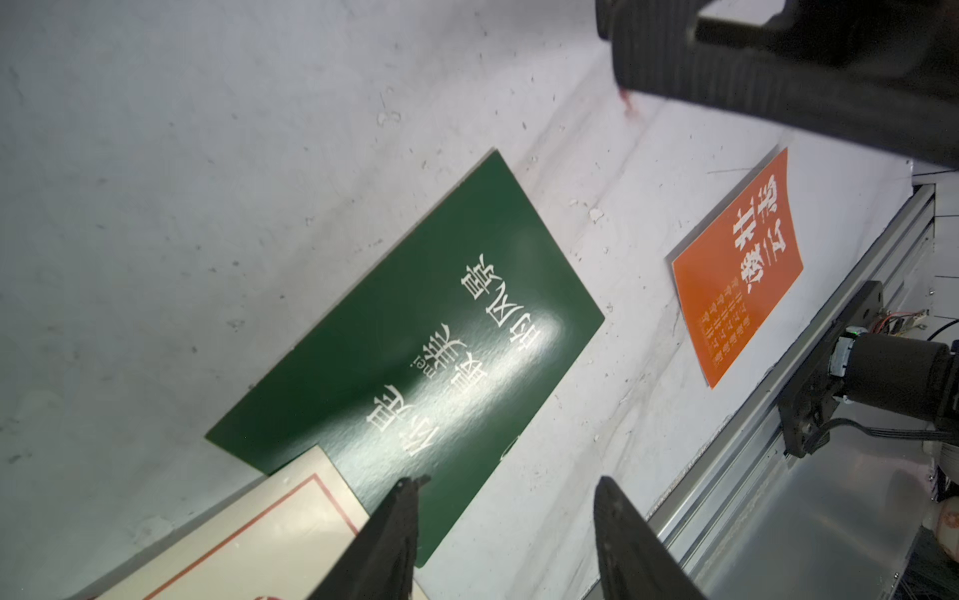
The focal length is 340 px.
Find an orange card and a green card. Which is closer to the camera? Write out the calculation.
Orange card: pixel (737, 269), depth ~ 23.7 cm
Green card: pixel (417, 380), depth ~ 13.8 cm
Comparison: 13.8 < 23.7
Answer: green card
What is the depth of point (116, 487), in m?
0.099
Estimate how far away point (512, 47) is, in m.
0.139
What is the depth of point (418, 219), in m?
0.130
